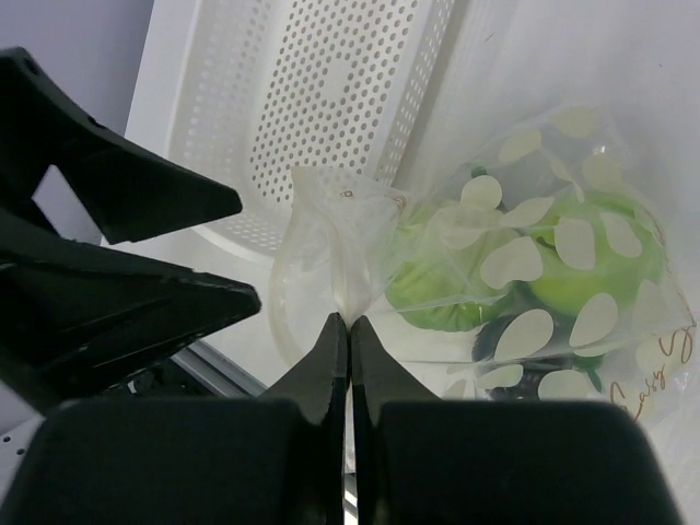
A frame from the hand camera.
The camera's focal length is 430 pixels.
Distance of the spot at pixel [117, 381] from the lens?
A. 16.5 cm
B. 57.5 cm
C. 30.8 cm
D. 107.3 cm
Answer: A
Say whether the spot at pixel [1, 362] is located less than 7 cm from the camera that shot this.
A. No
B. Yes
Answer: A
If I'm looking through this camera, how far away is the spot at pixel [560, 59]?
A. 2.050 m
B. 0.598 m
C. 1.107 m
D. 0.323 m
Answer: D
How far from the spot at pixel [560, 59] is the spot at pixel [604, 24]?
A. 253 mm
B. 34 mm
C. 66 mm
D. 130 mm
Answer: B
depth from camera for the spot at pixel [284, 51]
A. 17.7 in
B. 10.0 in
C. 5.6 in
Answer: A
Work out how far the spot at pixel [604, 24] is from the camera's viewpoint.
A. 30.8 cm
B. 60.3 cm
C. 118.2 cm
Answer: A
